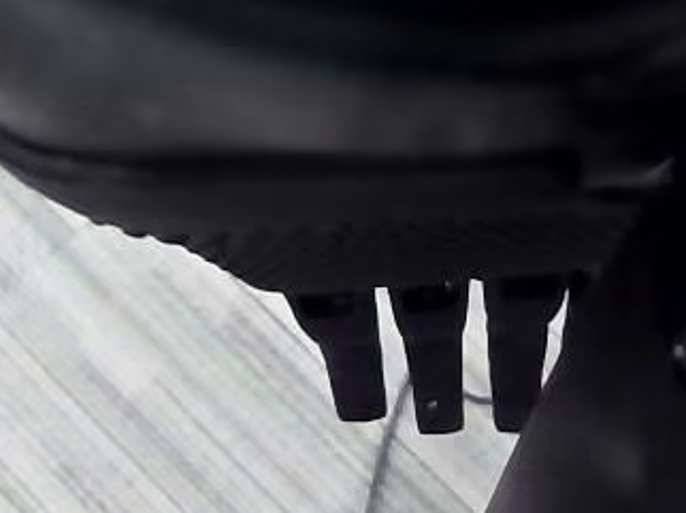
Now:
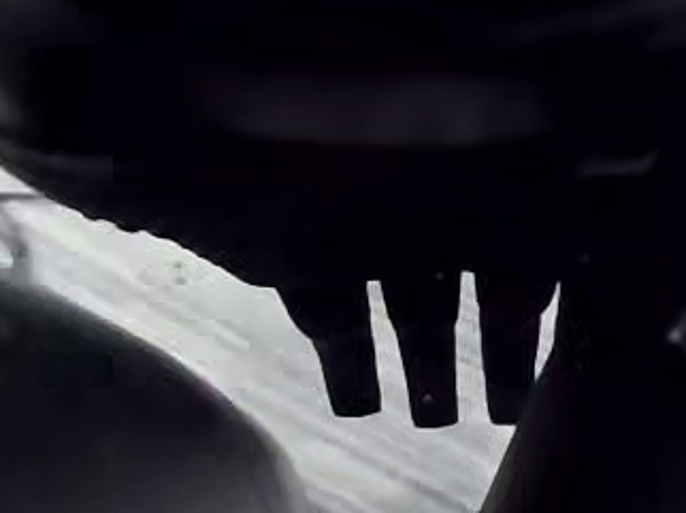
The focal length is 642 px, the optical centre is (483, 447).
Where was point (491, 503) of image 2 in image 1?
on the gripper
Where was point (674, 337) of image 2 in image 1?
on the gripper
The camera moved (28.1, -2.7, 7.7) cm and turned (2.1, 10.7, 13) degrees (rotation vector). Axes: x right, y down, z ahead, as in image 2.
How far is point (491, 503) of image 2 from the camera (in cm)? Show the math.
In image 1: it moves with the camera, so can't triangulate
Estimated depth ~ 6.9 cm
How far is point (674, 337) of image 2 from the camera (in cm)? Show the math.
In image 1: it moves with the camera, so can't triangulate
Estimated depth ~ 5.0 cm
